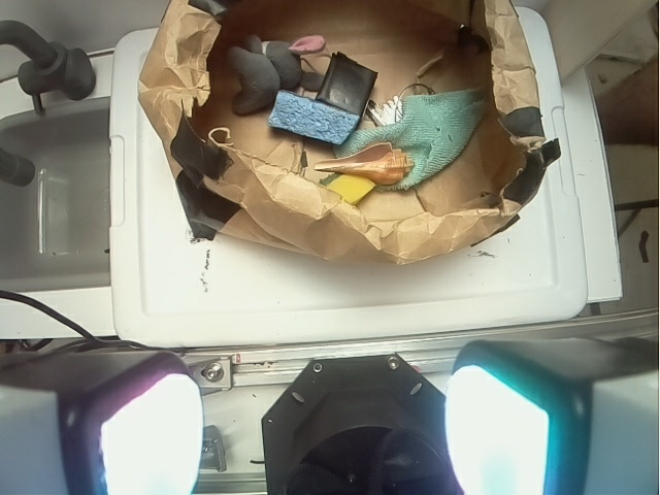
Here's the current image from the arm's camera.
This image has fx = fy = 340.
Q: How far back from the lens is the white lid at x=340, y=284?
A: Its depth is about 0.281 m.
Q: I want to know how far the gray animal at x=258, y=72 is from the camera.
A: Estimated at 0.252 m.
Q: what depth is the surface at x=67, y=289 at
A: Somewhere near 0.298 m.
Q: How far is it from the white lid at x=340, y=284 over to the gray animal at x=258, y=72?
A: Estimated: 0.176 m.
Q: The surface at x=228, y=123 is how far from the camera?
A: About 0.286 m.
